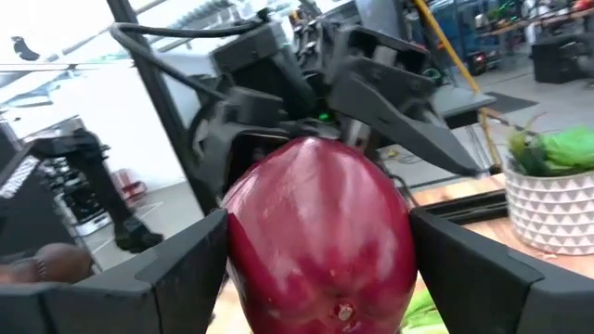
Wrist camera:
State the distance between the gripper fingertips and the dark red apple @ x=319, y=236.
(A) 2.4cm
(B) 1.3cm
(A)
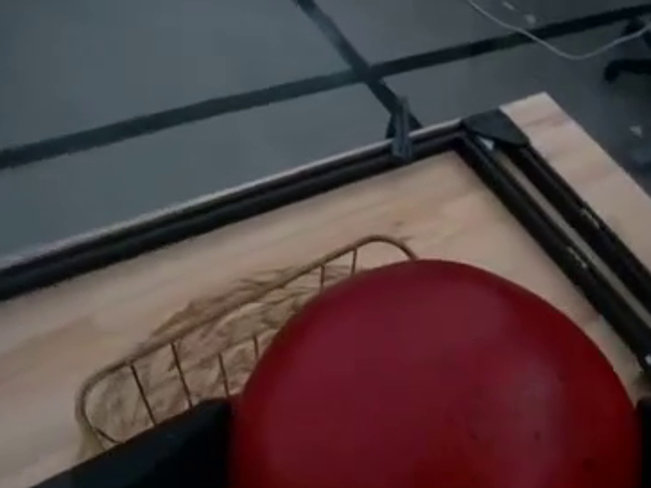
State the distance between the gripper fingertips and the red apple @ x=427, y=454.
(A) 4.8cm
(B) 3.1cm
(B)
